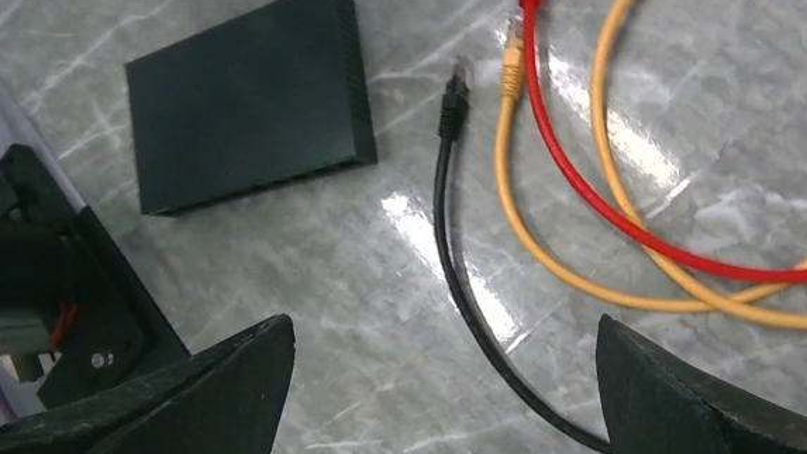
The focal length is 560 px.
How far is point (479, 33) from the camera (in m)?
0.296
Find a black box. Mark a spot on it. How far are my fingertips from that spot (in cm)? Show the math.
Where the fingertips would meet: at (441, 331), depth ≈ 14.9 cm
Black box: at (255, 103), depth ≈ 31.5 cm
Forward = object depth − fingertip depth = 31.5 − 14.9 = 16.6 cm
Right of the fingertips ≈ -11.2 cm
Down from the fingertips ≈ -10.9 cm
Straight-line distance = √(forward² + right² + down²) = √(16.6² + (-11.2)² + (-10.9)²) = 22.8 cm
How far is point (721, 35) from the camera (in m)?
0.254
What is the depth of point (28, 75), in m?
0.422
